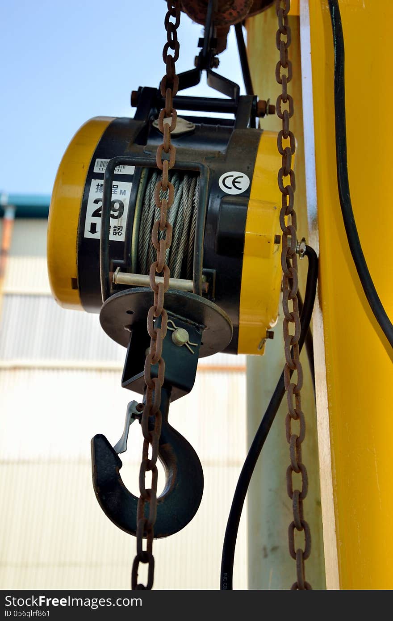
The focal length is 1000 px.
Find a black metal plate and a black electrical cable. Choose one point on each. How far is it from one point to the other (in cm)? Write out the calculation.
Black metal plate: pixel (176, 304), depth: about 124.4 cm
Black electrical cable: pixel (262, 434), depth: about 136.4 cm
Difference in the image plane: about 21.1 cm
Depth difference = 136.4 - 124.4 = 12.0 cm
Distance = sqrt(difference in the image plane^2 + depth difference^2) = sqrt(21.1^2 + 12.0^2) = 24.3 cm
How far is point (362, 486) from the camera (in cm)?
118.5
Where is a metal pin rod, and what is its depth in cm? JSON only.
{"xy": [146, 281], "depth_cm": 127.8}
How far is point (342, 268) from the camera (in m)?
1.299
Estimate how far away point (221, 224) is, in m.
1.328
